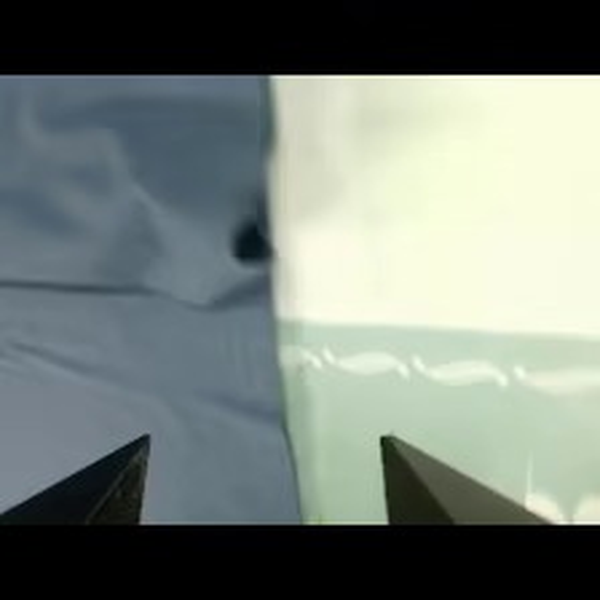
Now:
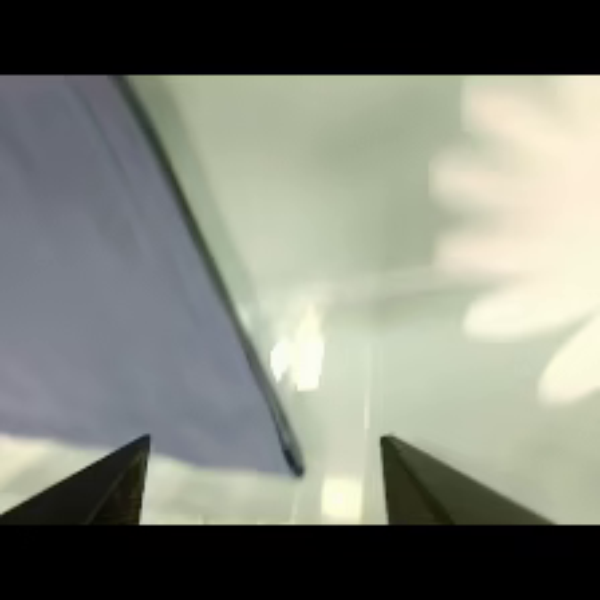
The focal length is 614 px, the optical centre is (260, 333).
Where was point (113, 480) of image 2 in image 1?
on the gripper
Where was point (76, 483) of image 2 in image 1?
on the gripper
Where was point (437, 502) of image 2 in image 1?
on the gripper
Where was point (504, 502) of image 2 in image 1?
on the gripper
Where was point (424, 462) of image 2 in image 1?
on the gripper
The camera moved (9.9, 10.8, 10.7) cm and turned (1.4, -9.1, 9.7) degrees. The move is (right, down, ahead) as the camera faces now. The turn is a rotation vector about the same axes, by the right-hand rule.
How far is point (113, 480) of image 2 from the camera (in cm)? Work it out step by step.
Same point in image 1: it moves with the camera, so can't triangulate
Estimated depth ≈ 15.8 cm
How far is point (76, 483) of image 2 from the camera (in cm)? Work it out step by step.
Same point in image 1: it moves with the camera, so can't triangulate
Estimated depth ≈ 15.3 cm
